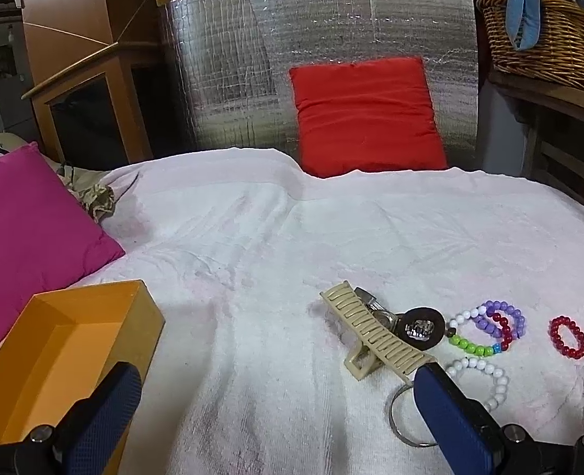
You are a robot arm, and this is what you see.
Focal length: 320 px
### How much farther away does the spot at pixel (154, 292) sit than the spot at pixel (500, 350)? A rough figure will do.
16 cm

### Estimate the distance from the camera to the spot at pixel (169, 264). A rough figure will do.
46 cm

### Is the spot at pixel (300, 176) nearer the camera than the spot at pixel (370, 21), or is it the reverse?
the spot at pixel (300, 176)

### How far back from the lens is the spot at pixel (210, 84)? A rough figure will do.
96 cm

### What's the depth of the spot at pixel (324, 93) in this frame? A rough figure will do.
87 cm

### Judging from the image, how far is the spot at pixel (324, 93) from the spot at pixel (500, 350)? A rough figure will do.
82 cm

### What's the straight distance from the spot at pixel (169, 264) over to the spot at pixel (300, 176)? A rough figure will do.
35 cm

